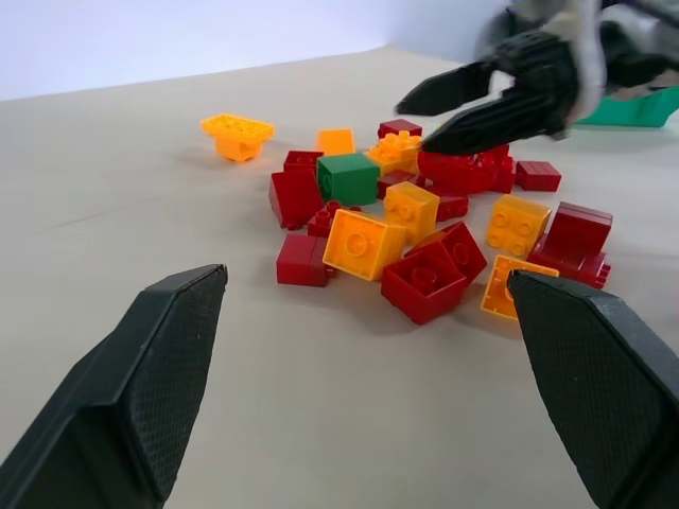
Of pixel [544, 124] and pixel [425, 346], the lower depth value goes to pixel [425, 346].
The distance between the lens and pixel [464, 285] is 22 centimetres.
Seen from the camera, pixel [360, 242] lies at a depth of 22 centimetres.
